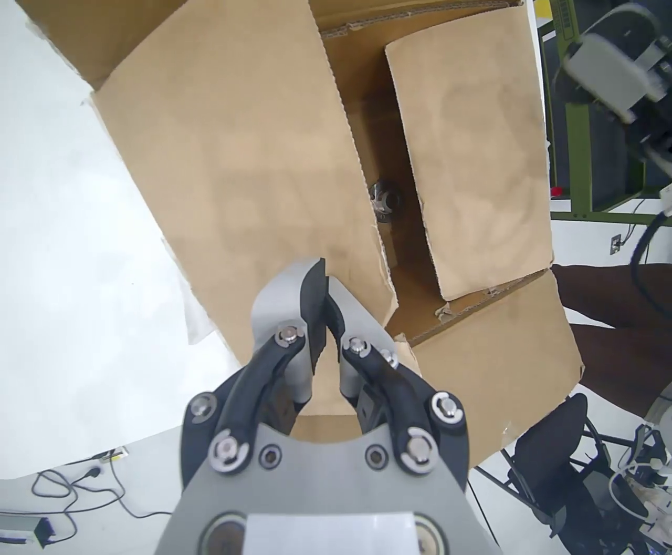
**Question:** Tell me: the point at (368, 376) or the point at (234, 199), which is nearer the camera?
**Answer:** the point at (368, 376)

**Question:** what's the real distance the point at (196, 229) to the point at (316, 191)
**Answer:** Best guess: 8 cm.

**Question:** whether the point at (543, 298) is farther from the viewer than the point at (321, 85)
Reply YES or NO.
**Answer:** YES

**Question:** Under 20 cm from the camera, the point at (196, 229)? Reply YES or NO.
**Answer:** YES

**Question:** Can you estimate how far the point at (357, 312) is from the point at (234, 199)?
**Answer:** Close to 10 cm.

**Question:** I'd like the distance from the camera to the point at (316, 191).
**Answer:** The point at (316, 191) sits about 14 cm away.

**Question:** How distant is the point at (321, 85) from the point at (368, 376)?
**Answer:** Straight line: 14 cm.

